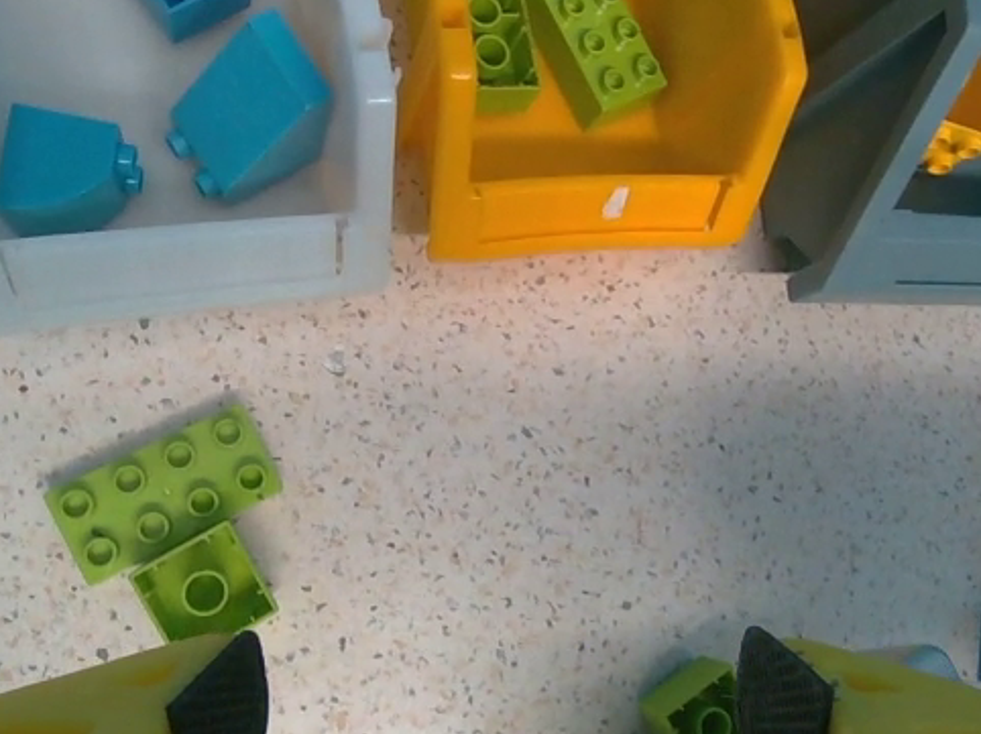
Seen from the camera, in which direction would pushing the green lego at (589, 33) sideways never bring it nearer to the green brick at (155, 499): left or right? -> Right
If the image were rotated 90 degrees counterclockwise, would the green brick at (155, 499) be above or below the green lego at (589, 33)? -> Below
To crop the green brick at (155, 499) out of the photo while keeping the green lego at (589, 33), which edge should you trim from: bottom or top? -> Bottom
